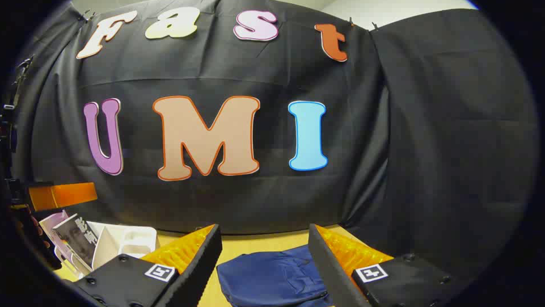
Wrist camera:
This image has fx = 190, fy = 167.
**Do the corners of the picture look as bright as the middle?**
No, they're much darker

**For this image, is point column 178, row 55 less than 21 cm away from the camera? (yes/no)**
No.

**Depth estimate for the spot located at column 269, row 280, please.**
Roughly 34.4 cm.

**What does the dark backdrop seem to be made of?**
Black fabric

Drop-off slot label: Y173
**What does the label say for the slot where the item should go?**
The label says the item should go to slot Y173.

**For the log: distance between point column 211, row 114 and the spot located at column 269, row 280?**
Roughly 57.7 cm.

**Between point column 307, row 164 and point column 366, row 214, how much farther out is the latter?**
Roughly 11.5 cm.

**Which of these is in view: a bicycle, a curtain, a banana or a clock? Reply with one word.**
Curtain

